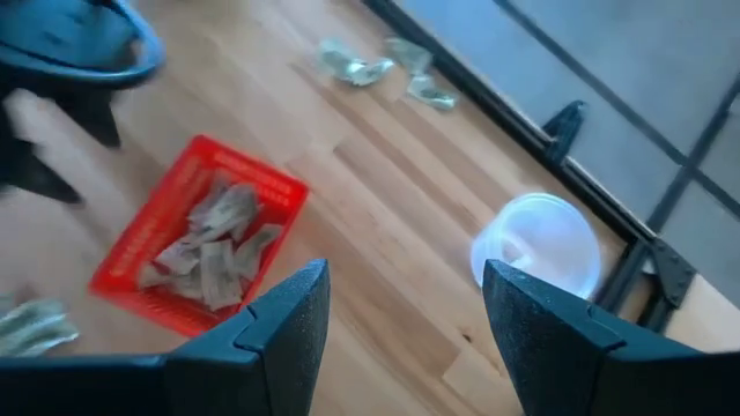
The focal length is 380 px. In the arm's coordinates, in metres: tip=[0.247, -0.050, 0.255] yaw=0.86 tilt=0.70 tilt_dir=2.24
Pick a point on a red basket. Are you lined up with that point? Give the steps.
Red basket: at (157, 225)
Where the gripper would land, going straight down: (341, 316)
Offset right in the picture ≈ -0.167 m
Offset up in the picture ≈ 0.071 m
Picture right, in the arm's axes = (cos(yaw), sin(yaw)) = (cos(0.86), sin(0.86)) = (0.652, 0.758)
Picture up, in the arm's axes = (-sin(yaw), cos(yaw)) = (-0.758, 0.652)
Move = offset right · picture right + offset up · picture up = -0.167 · (0.652, 0.758) + 0.071 · (-0.758, 0.652) = (-0.163, -0.080) m
New position = tip + move = (0.247, -0.050) + (-0.163, -0.080) = (0.084, -0.130) m
Length of the move = √((-0.163)² + (-0.080)²) = 0.182 m
Lined up (within 0.02 m)? 0.182 ≥ 0.02, so no
